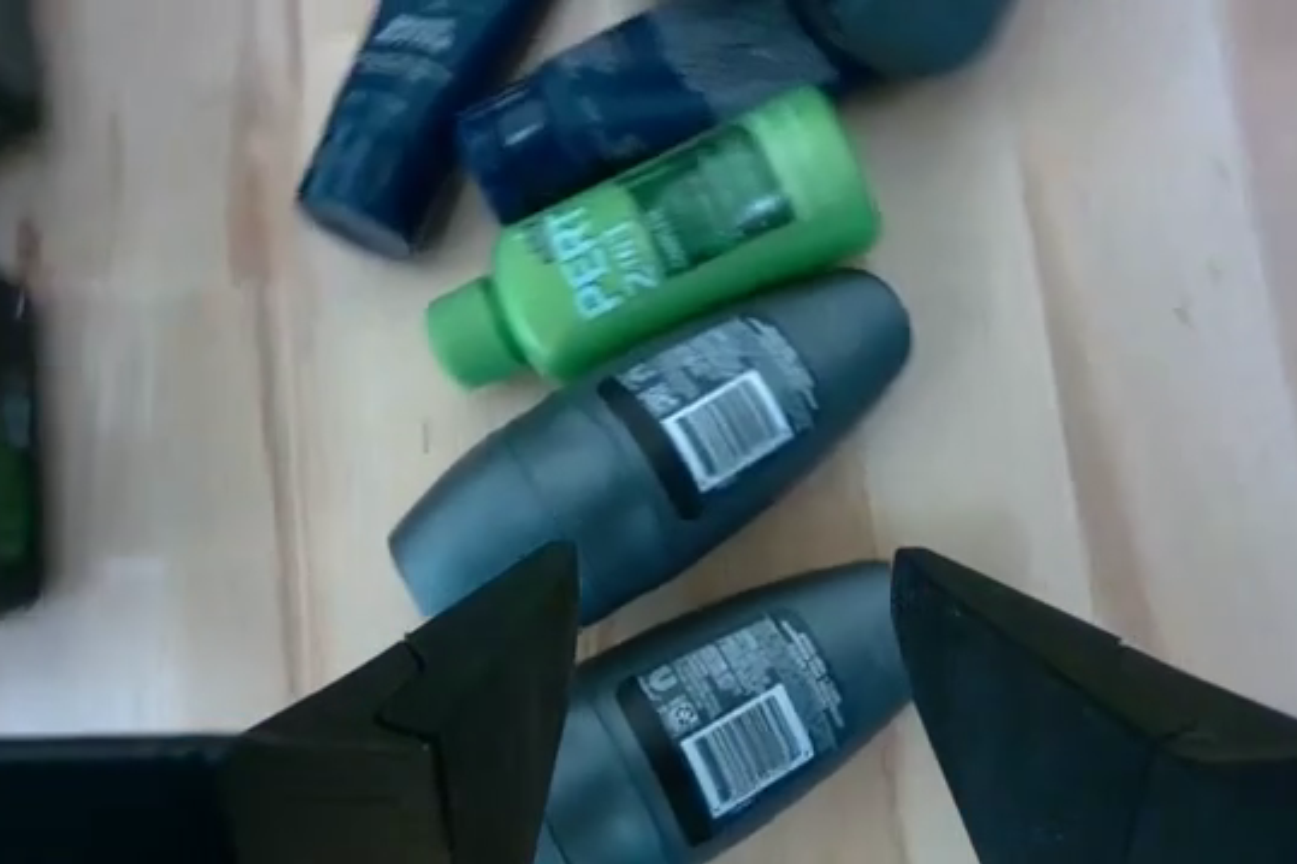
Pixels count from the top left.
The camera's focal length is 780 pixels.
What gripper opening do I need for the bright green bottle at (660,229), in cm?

3.3 centimetres

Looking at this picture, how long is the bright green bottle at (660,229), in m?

0.096 metres

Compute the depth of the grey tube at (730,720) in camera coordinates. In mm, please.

140 millimetres

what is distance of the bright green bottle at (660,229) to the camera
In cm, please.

15.7 centimetres

